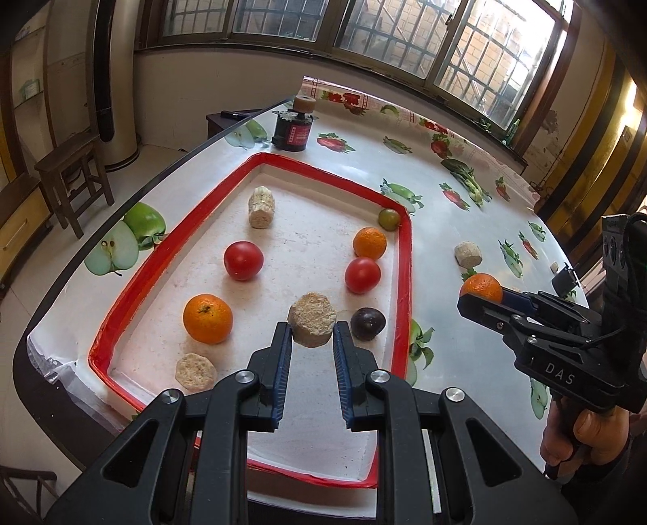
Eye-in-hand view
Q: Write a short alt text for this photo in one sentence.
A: A robot gripper reaches over a red-rimmed white tray of small fruits and vegetables on a table with a fruit-patterned cover.
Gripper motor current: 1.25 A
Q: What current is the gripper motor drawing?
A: 1.25 A
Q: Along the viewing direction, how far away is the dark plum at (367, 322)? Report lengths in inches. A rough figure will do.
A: 7 in.
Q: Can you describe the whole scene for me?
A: A black two-jawed gripper points at a white tray with a red rim, which holds small round fruits, tomatoes and pale beige chunks. The tray sits on a table covered with a shiny cloth printed with fruits and vegetables, and a hand on the right works a second gripper holding an orange fruit. Behind the table are windows with bars and a small wooden stool.
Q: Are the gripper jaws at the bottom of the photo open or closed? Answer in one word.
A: Open
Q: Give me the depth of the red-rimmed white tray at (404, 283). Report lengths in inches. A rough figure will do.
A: 9 in.
